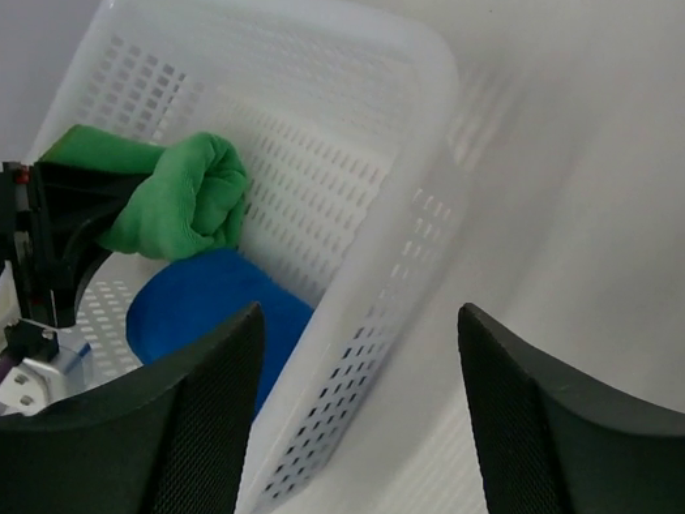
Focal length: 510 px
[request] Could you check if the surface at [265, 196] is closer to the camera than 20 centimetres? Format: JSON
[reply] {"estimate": false}
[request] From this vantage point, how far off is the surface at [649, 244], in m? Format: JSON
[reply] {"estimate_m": 0.225}
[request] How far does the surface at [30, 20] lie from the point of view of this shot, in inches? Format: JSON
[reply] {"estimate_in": 17.6}
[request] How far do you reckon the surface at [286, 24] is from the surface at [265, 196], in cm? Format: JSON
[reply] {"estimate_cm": 13.9}
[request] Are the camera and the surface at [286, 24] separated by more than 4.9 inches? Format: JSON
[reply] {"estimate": true}
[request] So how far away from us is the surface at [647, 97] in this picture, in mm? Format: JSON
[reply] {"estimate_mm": 238}
